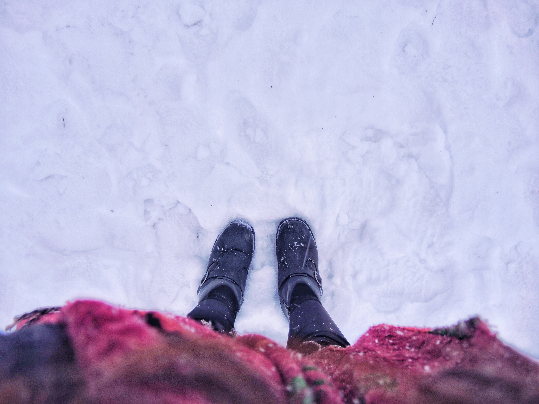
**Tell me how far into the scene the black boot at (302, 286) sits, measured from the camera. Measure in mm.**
751 millimetres

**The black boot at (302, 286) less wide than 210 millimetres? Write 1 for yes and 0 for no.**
1

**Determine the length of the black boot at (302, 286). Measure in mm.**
290 millimetres

